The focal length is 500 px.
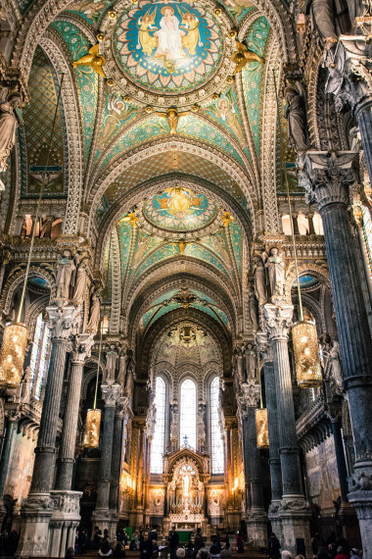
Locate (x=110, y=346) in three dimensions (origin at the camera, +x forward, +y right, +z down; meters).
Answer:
(23.37, -3.55, 3.13)

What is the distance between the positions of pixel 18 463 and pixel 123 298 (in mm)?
8879

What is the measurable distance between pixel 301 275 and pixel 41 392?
12.2 meters

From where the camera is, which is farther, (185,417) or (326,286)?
(185,417)

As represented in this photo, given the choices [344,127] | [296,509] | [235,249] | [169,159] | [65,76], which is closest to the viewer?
[344,127]

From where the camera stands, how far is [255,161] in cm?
1712

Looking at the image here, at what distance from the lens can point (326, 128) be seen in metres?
9.32

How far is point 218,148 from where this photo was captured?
59.5 feet

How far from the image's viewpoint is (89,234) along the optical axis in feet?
55.7

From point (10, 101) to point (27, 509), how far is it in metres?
9.51

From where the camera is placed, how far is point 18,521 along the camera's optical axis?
18.4 meters

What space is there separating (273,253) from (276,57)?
19.6ft

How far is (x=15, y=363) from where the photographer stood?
1063cm

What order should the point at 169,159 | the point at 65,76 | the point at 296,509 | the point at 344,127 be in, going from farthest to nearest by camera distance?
the point at 169,159 > the point at 65,76 > the point at 296,509 > the point at 344,127

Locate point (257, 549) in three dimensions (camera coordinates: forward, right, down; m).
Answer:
(19.05, 2.73, 10.25)

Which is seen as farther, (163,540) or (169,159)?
(163,540)

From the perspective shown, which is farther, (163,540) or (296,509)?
(163,540)

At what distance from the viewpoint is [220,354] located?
107ft

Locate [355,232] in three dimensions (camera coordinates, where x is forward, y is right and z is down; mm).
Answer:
(14520, 4937, -1352)

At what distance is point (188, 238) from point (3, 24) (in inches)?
626

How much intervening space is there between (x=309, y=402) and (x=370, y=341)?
1470 cm

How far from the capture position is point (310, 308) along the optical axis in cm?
1968

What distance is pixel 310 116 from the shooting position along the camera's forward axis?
948cm
